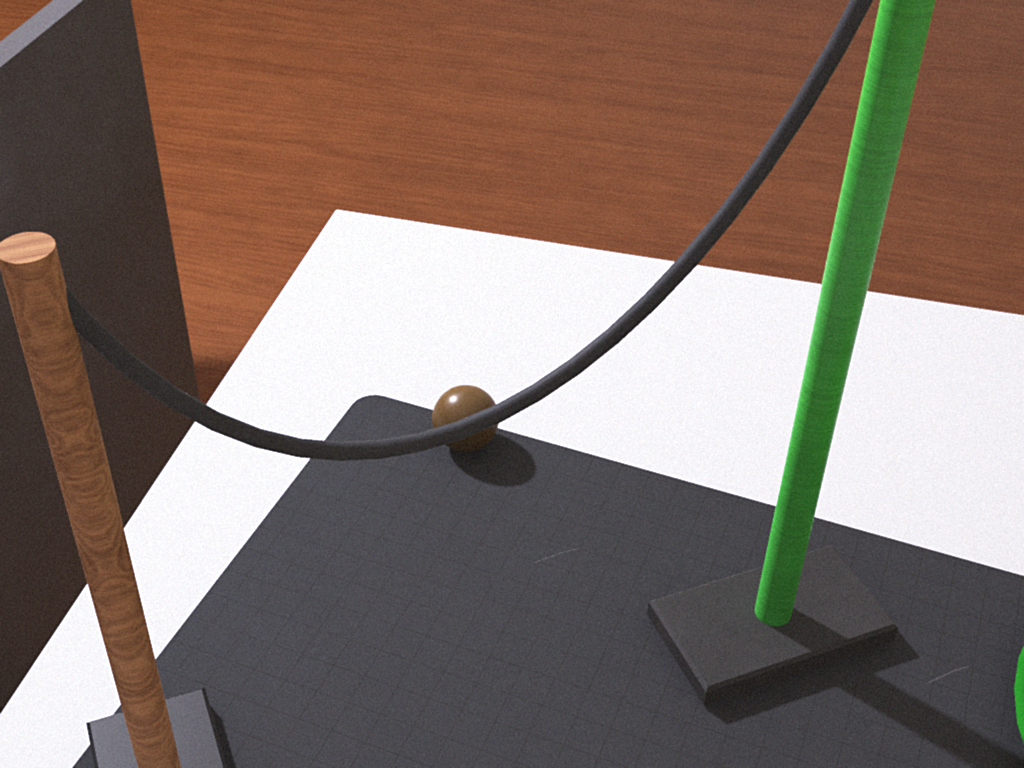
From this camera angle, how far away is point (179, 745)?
2.141 feet

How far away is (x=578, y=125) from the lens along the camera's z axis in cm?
249.8

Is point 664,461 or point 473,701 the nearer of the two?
point 473,701

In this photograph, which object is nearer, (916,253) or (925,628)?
(925,628)

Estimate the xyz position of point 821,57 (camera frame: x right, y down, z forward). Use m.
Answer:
(0.118, -0.125, 0.503)

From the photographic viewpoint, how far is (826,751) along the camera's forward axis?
2.214 ft

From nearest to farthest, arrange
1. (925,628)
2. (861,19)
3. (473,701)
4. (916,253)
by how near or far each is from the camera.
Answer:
(861,19)
(473,701)
(925,628)
(916,253)

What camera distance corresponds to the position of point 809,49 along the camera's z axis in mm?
2773

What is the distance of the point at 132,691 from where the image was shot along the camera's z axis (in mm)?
556

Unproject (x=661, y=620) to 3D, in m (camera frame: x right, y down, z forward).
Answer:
(0.082, 0.130, 0.723)

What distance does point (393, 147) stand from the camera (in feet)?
7.940

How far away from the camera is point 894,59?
1.663ft

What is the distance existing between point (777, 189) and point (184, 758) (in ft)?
6.153

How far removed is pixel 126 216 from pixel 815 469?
2.106 ft

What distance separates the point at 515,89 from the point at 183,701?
2.080 meters

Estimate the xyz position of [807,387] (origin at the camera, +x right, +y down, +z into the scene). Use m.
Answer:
(0.139, 0.002, 0.617)

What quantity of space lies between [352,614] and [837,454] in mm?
331

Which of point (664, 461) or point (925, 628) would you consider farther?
point (664, 461)

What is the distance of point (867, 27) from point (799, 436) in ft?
8.040

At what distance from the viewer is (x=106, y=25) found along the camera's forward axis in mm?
978

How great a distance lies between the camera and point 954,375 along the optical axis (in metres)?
0.917

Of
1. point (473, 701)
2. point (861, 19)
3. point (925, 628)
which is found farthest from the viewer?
point (925, 628)

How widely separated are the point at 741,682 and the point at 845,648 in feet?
0.212
